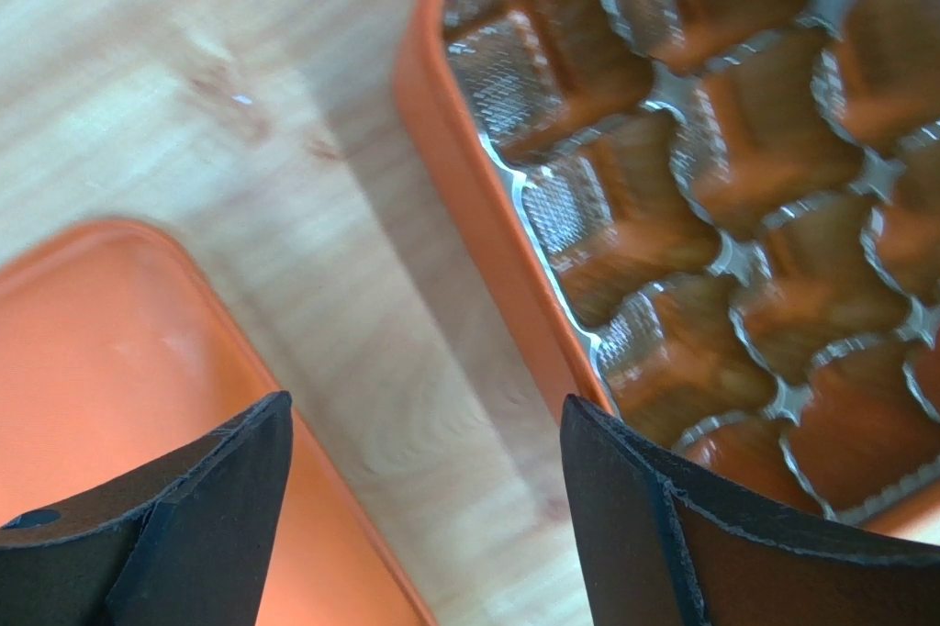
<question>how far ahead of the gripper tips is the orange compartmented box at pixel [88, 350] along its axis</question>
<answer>2.6cm</answer>
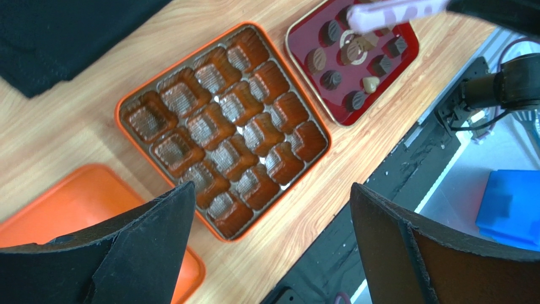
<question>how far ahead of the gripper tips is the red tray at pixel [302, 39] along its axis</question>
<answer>29.6cm</answer>
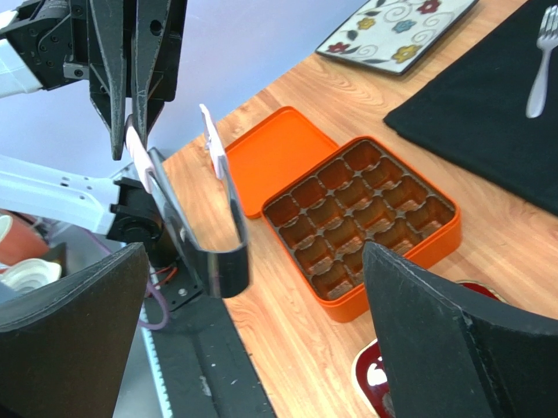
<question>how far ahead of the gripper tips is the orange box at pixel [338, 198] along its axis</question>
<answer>24.3cm</answer>
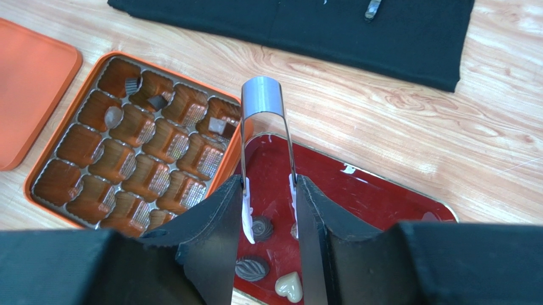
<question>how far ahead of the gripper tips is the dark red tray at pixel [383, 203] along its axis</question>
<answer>6.4cm</answer>
